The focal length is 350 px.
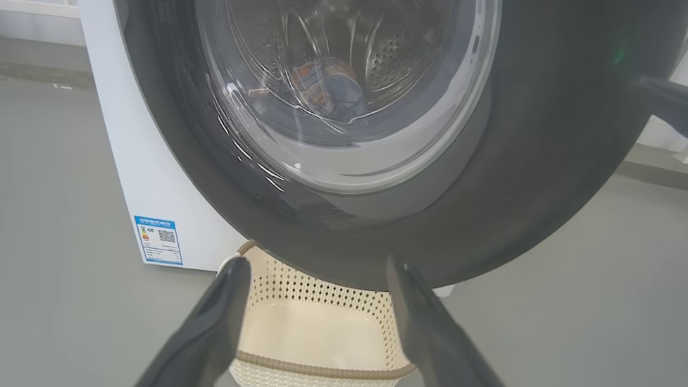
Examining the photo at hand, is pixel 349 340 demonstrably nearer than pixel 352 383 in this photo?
No

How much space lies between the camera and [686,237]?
1.040m

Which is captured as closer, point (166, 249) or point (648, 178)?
point (166, 249)

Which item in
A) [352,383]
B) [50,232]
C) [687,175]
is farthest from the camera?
[687,175]

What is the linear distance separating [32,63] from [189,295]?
39.67 inches

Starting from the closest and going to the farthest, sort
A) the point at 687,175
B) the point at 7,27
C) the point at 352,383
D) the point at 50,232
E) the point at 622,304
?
1. the point at 352,383
2. the point at 50,232
3. the point at 622,304
4. the point at 7,27
5. the point at 687,175

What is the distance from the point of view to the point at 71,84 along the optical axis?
1062 mm

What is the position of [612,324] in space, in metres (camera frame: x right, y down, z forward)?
(0.550, 0.269, 0.703)

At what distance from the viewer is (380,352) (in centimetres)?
57.0

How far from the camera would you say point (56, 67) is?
3.339ft

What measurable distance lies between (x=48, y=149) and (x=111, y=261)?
459 mm

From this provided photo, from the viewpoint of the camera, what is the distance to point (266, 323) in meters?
0.581

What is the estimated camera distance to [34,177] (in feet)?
2.442

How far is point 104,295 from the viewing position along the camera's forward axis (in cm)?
56.0

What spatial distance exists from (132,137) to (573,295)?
0.895m

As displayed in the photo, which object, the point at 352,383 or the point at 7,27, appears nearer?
the point at 352,383

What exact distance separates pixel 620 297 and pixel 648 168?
0.789 m

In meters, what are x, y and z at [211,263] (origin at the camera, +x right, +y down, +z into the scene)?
(-0.237, 0.127, 0.606)

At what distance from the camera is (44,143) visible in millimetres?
850

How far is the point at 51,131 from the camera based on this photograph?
0.893 metres

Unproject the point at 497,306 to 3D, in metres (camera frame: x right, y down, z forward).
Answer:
(0.306, 0.228, 0.690)

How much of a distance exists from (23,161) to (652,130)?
2077 millimetres

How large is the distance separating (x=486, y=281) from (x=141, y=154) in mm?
692
